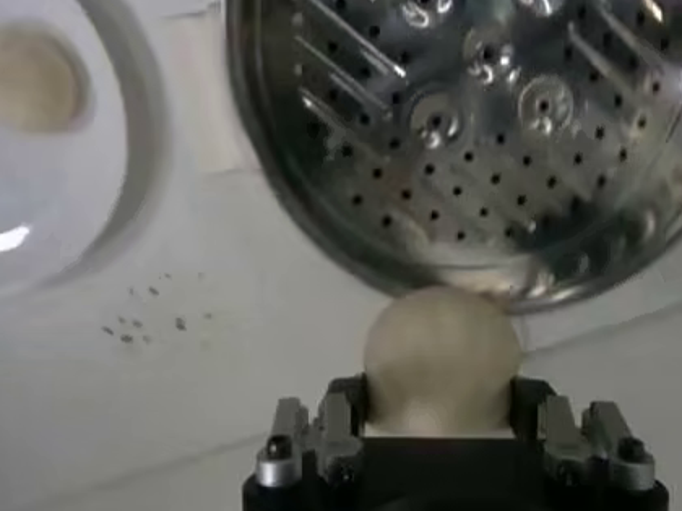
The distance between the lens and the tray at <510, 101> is 32 centimetres.
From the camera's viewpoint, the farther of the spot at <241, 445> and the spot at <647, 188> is the spot at <241, 445>.
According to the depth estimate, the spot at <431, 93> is 32 centimetres from the camera.
